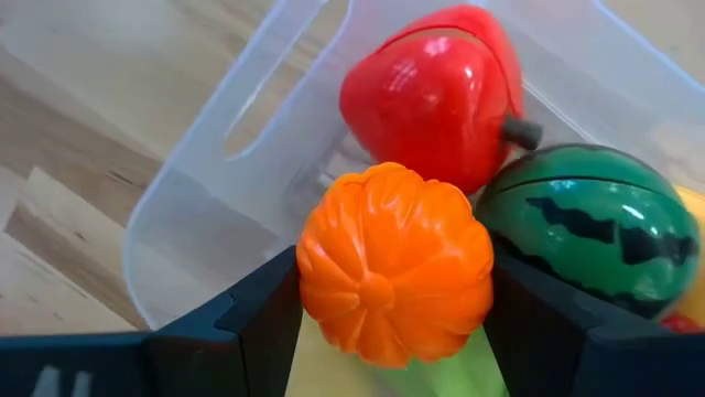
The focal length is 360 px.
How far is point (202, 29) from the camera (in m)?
0.172
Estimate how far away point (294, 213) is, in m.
0.171
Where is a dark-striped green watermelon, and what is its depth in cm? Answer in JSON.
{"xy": [596, 226], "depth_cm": 8.5}
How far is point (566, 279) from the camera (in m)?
0.088
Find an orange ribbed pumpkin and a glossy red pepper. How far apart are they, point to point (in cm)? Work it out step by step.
Orange ribbed pumpkin: at (394, 261), depth ≈ 8.0 cm
Glossy red pepper: at (435, 95), depth ≈ 9.9 cm
Gap across the image ≈ 4.5 cm
Depth gap = 9.9 - 8.0 = 1.9 cm
Distance = √(gap across the image² + depth gap²) = √(4.5² + 1.9²) = 4.9 cm
